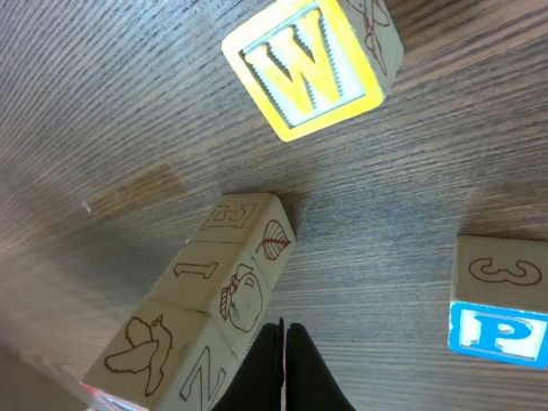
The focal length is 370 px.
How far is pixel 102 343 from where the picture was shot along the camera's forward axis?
1.413ft

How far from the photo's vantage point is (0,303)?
502 mm

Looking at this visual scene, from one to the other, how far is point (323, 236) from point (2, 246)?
1.056 ft

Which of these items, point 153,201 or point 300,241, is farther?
point 153,201

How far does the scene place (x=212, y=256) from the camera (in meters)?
0.14

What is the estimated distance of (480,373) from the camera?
18.3cm

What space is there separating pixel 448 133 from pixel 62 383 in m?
0.88

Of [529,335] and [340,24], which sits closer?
[340,24]

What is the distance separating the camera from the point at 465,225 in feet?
0.42

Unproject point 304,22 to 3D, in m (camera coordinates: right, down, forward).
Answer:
(0.006, -0.038, 0.077)

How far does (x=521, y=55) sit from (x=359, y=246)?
91mm

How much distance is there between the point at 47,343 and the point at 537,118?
2.139 ft

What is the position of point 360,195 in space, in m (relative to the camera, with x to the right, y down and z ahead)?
(0.033, -0.004, 0.140)

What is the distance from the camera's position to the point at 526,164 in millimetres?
107

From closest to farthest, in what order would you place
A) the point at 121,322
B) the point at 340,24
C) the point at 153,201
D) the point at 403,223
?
the point at 340,24, the point at 403,223, the point at 153,201, the point at 121,322

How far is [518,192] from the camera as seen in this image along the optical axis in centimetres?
11.4

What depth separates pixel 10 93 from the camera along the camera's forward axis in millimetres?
184

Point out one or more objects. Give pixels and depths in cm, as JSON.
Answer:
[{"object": "table", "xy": [472, 136], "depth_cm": 10.9}, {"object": "tower", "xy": [196, 314], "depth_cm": 11.7}]
